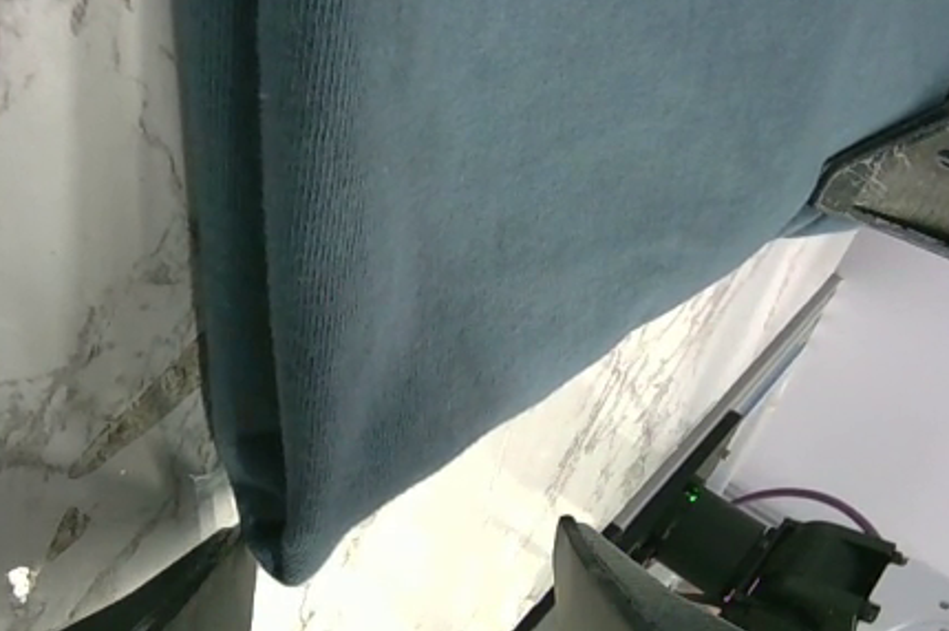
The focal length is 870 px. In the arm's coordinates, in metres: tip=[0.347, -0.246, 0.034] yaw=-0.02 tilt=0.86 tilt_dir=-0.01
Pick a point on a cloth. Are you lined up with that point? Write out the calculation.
Cloth: pixel (491, 129)
Where the gripper would land if lowered straight down: (289, 460)
Gap right in the image ≈ 0.027 m
Gap up in the image ≈ 0.064 m
Image right, in the arm's axes = (cos(yaw), sin(yaw)) = (cos(-0.02), sin(-0.02)) = (1.000, -0.020)
Image up, in the arm's axes = (-sin(yaw), cos(yaw)) = (0.020, 1.000)
Move = gap right × image right + gap up × image up = 0.027 × (1.000, -0.020) + 0.064 × (0.020, 1.000) = (0.028, 0.063) m
Target = tip + move = (0.347, -0.246) + (0.028, 0.063) = (0.375, -0.183) m
Length of the move = √(0.028² + 0.063²) = 0.069 m
Lined up (within 0.02 m)? 0.069 ≥ 0.02, so no
